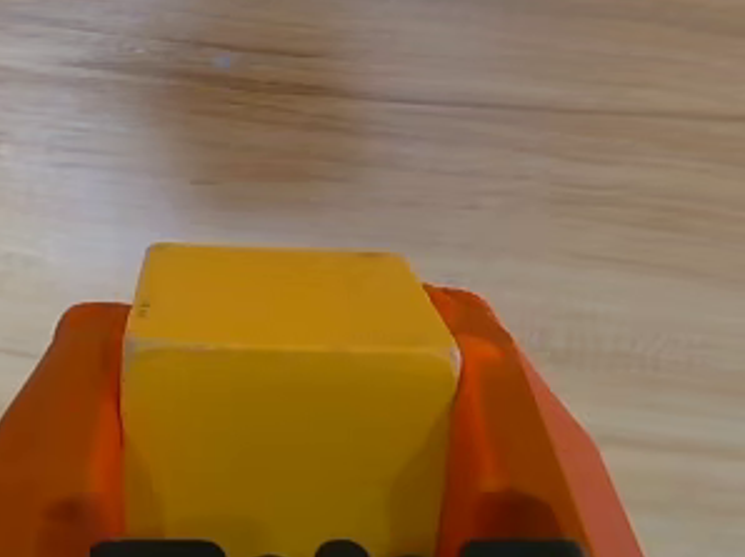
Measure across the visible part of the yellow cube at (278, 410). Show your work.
Actual span ≈ 3.8 cm
Edge pixels: (120, 404), (447, 417)
Span in the image = √((447 - 120)² + (417 - 404)²) = 327 px
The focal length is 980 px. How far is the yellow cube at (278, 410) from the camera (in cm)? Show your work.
Depth = focal length · actual span / span in the image = 980 · 3.8 / 327 = 11.4 cm
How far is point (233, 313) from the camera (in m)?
0.119
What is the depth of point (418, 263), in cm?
21.5
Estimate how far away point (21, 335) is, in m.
0.221
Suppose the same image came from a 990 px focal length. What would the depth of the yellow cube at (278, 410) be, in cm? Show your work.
Depth = focal length · actual span / span in the image = 990 · 3.8 / 327 = 11.5 cm
